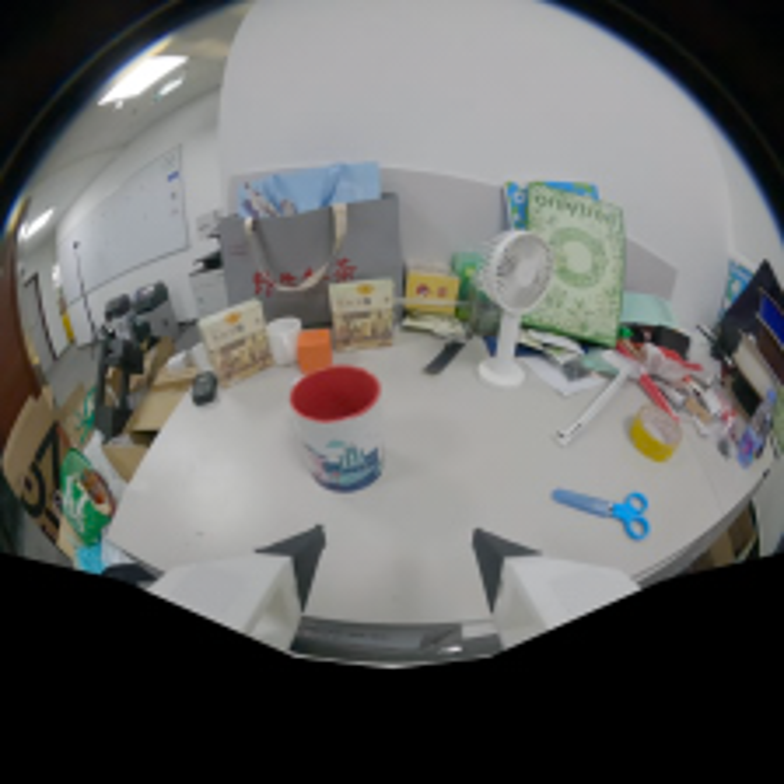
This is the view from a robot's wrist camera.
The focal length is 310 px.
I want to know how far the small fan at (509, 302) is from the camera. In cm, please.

approx. 34.9 cm

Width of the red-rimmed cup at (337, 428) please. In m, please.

approx. 0.068 m

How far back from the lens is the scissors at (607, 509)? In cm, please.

approx. 23.7 cm

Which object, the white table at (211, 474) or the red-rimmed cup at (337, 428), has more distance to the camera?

the white table

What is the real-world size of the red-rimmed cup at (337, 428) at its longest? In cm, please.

approx. 12.2 cm

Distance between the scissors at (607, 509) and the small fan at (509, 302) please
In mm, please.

approx. 267 mm

